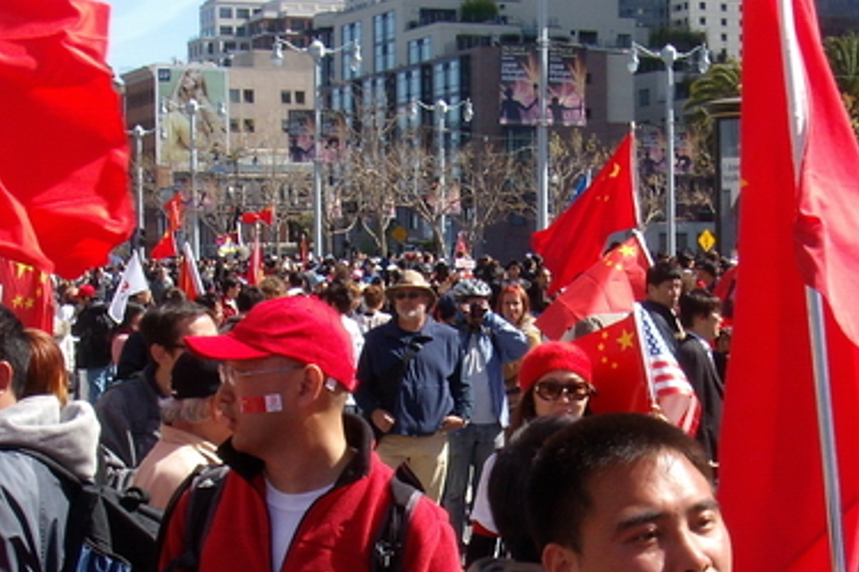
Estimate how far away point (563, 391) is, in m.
5.22
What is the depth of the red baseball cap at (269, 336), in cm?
312.0
